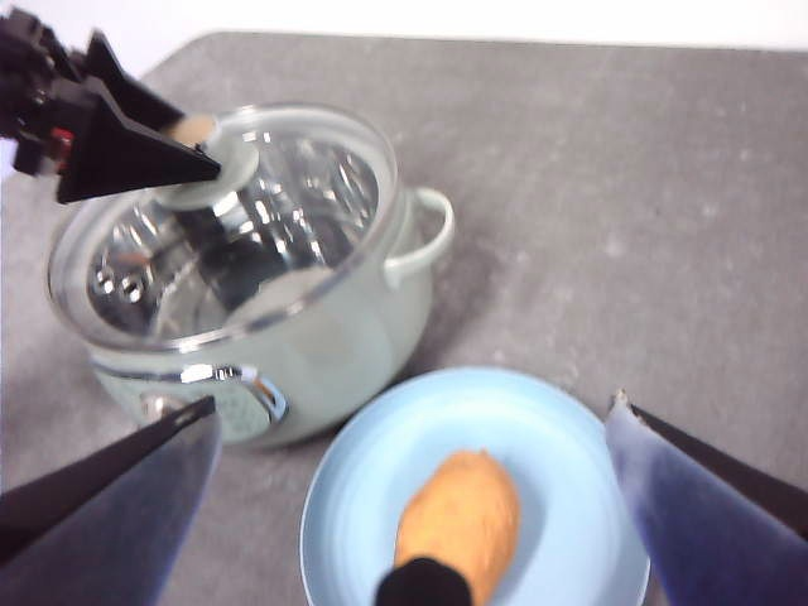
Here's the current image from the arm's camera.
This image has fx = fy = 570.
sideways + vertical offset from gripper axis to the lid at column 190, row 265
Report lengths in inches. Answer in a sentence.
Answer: Move the gripper 7.2 inches to the left and 2.8 inches down.
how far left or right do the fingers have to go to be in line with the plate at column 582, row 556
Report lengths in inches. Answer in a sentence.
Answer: In the left-right direction, the plate is displaced from the claw by 0.6 inches to the right.
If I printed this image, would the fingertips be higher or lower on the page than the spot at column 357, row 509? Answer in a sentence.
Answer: In the image, the fingertips appear higher than the spot at column 357, row 509.
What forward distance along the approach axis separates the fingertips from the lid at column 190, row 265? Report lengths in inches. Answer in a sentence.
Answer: The gripper's remaining advance to be level with the lid at column 190, row 265 is 13.2 inches.
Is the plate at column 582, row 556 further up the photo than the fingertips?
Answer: No.
